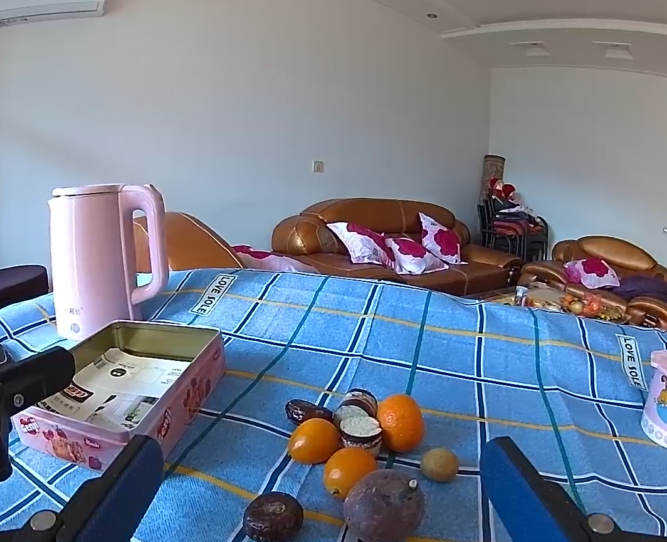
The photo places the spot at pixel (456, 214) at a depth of 408 centimetres.
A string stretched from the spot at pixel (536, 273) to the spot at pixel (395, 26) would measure 264 centimetres.
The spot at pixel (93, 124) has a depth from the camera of 189 centimetres.
